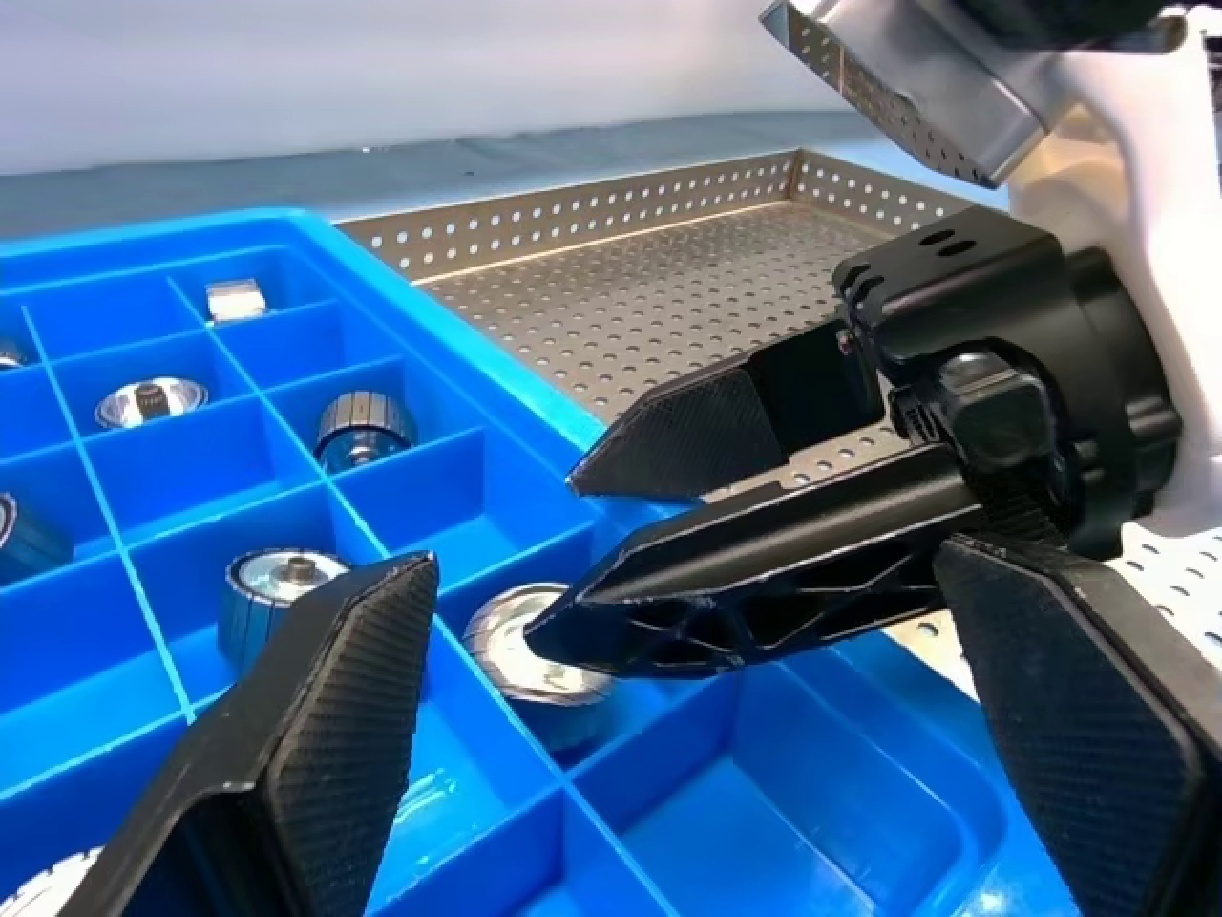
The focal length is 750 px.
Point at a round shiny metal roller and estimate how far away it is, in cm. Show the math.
Pixel: (264, 581)
Edges: (218, 636), (305, 551)
Size in the image = √((305 - 218)² + (636 - 551)²) = 122 px
True size ≈ 3.0 cm
Distance = focal length × true size / size in the image = 750 × 3.0 / 122 = 18.4 cm
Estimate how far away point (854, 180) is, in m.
0.566
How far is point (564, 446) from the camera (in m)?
0.194
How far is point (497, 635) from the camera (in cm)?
17.3
